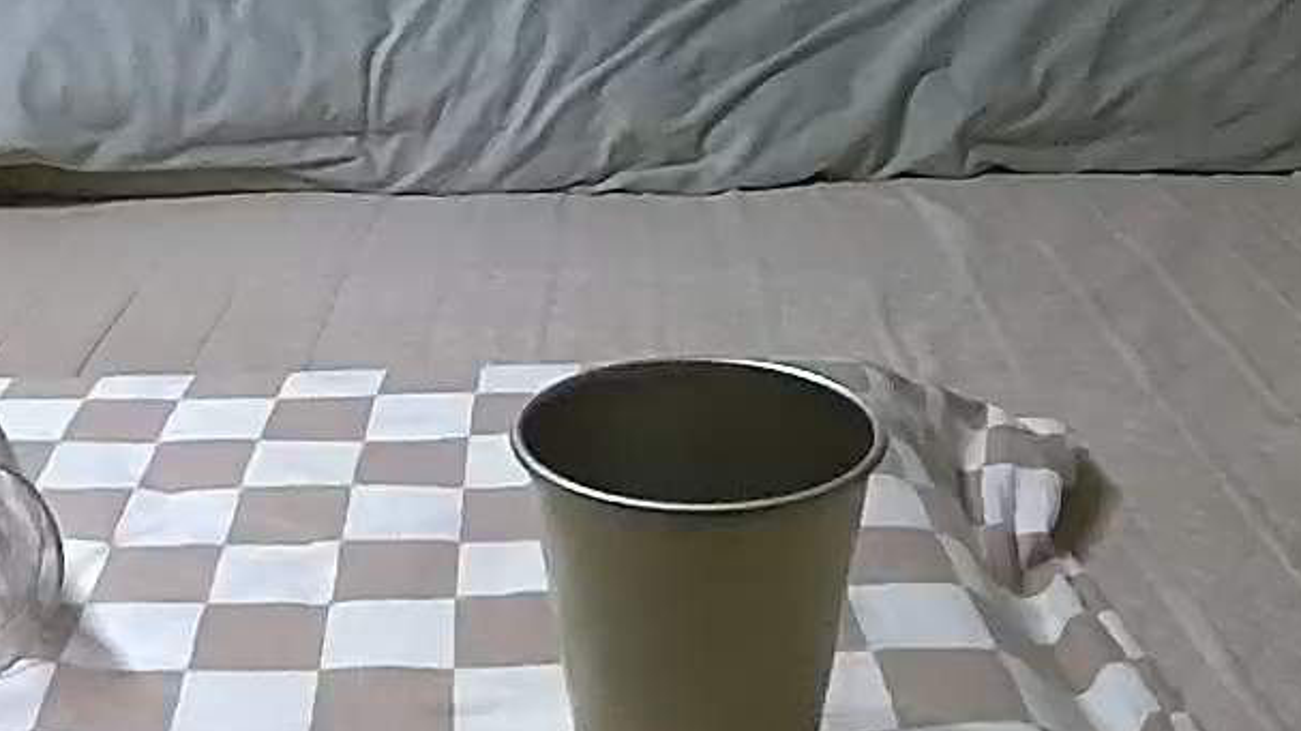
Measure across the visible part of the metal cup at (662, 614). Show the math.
Real size ≈ 6.6 cm
Endpoints: (560, 637), (849, 574)
Size in pixels = √((849 - 560)² + (637 - 574)²) = 296 px
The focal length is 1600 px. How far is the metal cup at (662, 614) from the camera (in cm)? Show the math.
Distance = focal length × real size / size in pixels = 1600 × 6.6 / 296 = 35.7 cm
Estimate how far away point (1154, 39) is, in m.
1.23
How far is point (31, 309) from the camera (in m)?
0.94
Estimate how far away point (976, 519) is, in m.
0.66
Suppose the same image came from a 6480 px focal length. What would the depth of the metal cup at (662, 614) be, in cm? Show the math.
Distance = focal length × real size / size in pixels = 6480 × 6.6 / 296 = 144.5 cm
